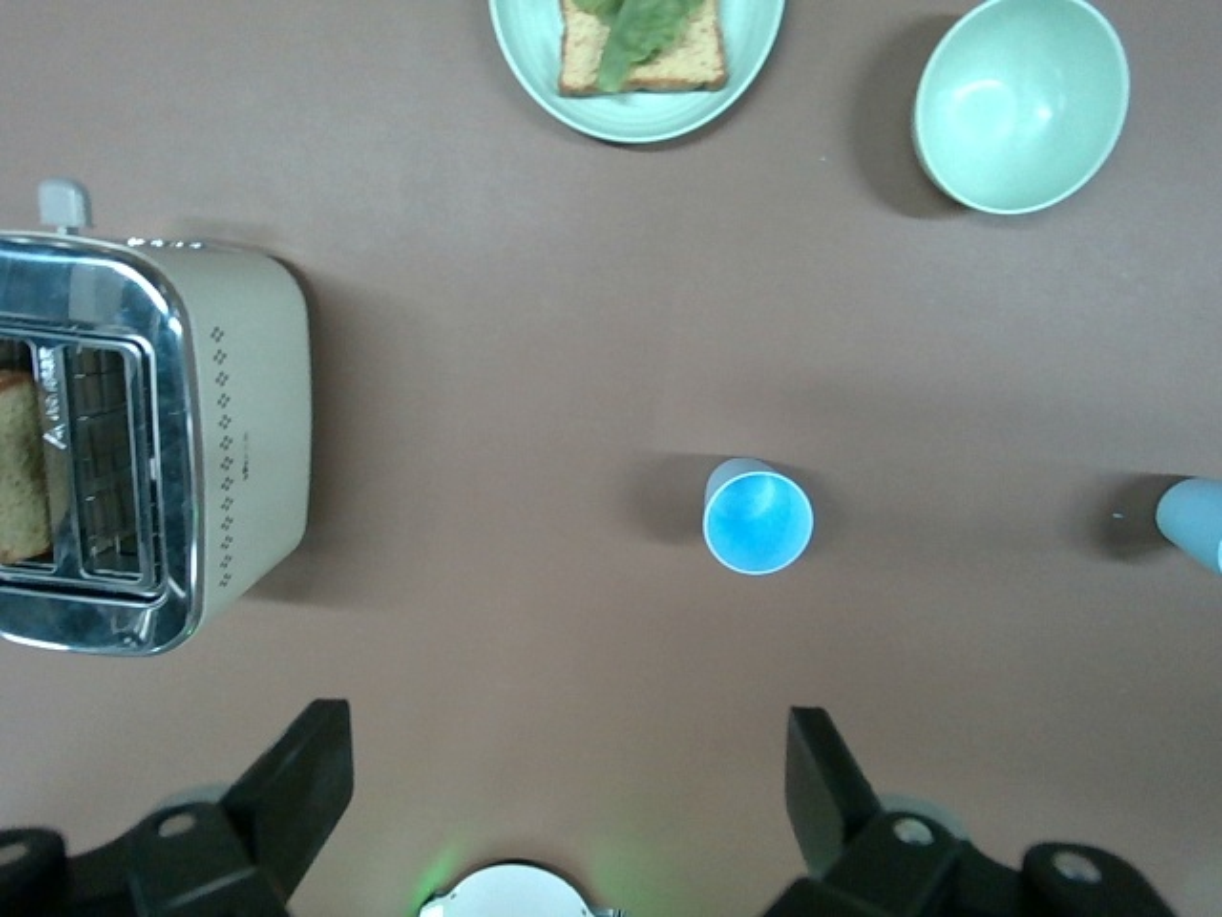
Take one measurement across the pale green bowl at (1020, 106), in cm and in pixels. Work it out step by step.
Real size ≈ 13.2 cm
Opposite edges: (915, 106), (1125, 106)
Size in pixels = 1125 − 915 = 210 px
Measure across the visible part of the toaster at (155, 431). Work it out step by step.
Real size ≈ 25.2 cm
Opposite edges: (155, 239), (155, 652)
Size in pixels = 652 − 239 = 413 px
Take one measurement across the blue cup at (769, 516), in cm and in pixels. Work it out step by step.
Real size ≈ 8.4 cm
Opposite edges: (705, 516), (814, 516)
Size in pixels = 814 − 705 = 109 px
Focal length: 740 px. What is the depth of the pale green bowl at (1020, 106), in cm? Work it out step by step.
Distance from the camera = focal length × real size / size in pixels = 740 × 13.2 / 210 = 46.5 cm
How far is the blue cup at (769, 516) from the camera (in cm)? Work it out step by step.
Distance from the camera = focal length × real size / size in pixels = 740 × 8.4 / 109 = 57.0 cm
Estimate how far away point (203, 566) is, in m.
0.45
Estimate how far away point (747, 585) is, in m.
0.63
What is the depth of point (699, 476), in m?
0.60
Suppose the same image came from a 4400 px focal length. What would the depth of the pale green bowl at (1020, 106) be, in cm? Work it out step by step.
Distance from the camera = focal length × real size / size in pixels = 4400 × 13.2 / 210 = 276.6 cm
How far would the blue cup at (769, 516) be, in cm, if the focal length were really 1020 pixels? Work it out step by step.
Distance from the camera = focal length × real size / size in pixels = 1020 × 8.4 / 109 = 78.6 cm
